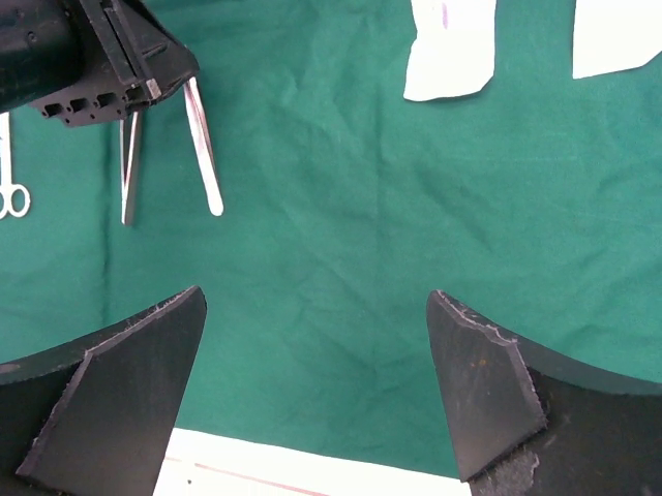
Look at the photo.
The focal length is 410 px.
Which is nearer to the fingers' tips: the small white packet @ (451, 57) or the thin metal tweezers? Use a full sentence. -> From the fingertips, the nearer of the small white packet @ (451, 57) and the thin metal tweezers is the small white packet.
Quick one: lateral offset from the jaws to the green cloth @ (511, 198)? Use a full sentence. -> To be in line with the green cloth, the fingertips should slide 11.2 cm right.
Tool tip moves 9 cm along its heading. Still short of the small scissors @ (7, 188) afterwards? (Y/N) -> Y
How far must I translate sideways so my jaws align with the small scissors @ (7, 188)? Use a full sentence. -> The off-center distance of the small scissors @ (7, 188) from the gripper centerline is 29.1 cm left.
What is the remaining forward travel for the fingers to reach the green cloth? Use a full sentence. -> Ignoring sideways offset, the green cloth is ahead of the fingertips along the gripper's pointing direction by 9.5 cm.
